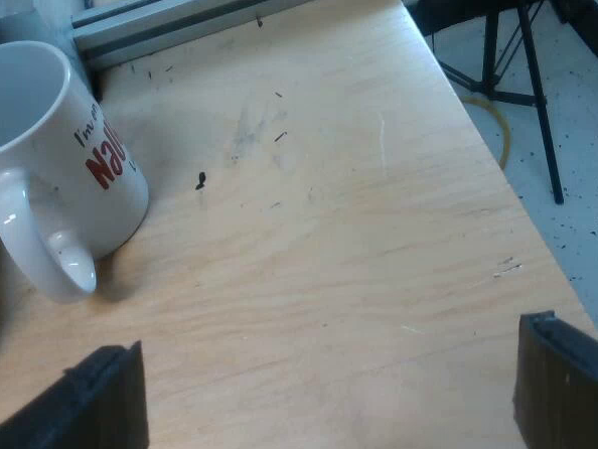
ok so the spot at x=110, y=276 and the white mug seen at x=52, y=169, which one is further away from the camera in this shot the spot at x=110, y=276
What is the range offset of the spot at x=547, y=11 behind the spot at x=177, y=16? 1.025 m
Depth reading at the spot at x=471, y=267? 0.300 m
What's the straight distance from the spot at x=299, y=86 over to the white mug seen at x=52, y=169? 0.168 m
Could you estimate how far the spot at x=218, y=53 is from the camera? 0.433 m
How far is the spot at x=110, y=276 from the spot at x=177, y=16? 0.194 m
